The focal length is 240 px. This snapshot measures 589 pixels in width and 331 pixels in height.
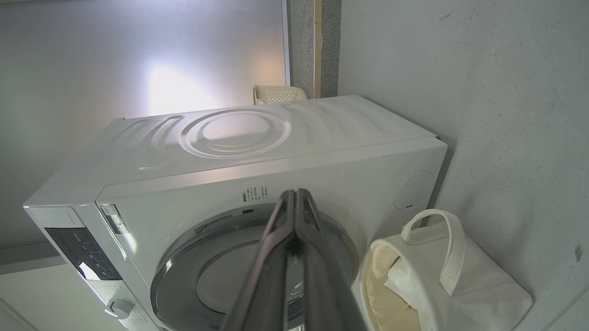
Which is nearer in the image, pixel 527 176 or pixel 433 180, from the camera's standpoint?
pixel 527 176

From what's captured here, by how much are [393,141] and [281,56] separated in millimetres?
1019

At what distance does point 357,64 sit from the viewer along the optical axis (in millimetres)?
933

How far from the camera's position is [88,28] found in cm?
103.7

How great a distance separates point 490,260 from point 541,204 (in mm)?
149

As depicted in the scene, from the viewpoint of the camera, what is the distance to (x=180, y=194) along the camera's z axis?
42.8 centimetres

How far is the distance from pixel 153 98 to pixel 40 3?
0.581 metres

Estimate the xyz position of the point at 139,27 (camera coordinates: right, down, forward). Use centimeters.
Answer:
(-74.2, -66.1, 109.2)

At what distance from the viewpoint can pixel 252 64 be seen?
131.0cm

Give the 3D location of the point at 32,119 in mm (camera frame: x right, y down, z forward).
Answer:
(-1315, -230, 1125)

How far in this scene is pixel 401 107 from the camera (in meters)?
0.720

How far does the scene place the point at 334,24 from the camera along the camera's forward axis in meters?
1.005

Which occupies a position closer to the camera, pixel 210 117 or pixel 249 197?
pixel 249 197

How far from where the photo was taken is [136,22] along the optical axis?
1.081 metres

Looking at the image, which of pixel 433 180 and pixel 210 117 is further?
pixel 210 117

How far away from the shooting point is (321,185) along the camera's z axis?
19.49 inches

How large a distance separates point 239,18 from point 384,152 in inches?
43.63

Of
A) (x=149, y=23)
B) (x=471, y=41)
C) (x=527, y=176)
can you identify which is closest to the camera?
(x=527, y=176)

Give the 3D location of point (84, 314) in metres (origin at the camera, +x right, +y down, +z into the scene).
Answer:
(-1.436, 1.020, 1.547)

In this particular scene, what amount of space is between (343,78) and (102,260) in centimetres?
103.2

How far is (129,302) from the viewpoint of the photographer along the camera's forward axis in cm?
56.4

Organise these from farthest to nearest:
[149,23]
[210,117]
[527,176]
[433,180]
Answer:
[149,23], [210,117], [433,180], [527,176]

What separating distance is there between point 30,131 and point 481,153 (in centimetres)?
187.0
